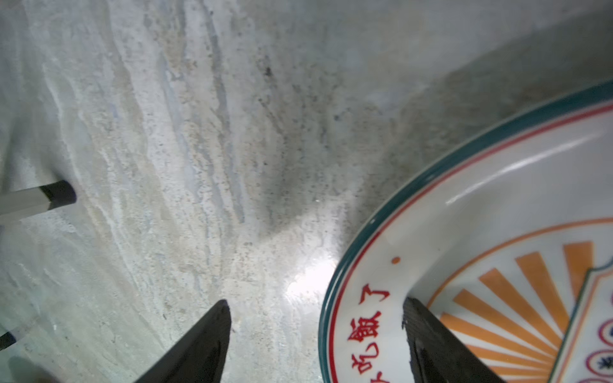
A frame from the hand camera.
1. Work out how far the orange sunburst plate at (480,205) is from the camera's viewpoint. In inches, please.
~2.9 inches
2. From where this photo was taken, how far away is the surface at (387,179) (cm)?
~8.8 centimeters
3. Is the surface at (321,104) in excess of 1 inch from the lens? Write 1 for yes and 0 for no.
1
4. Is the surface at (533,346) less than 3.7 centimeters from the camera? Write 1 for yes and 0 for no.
0
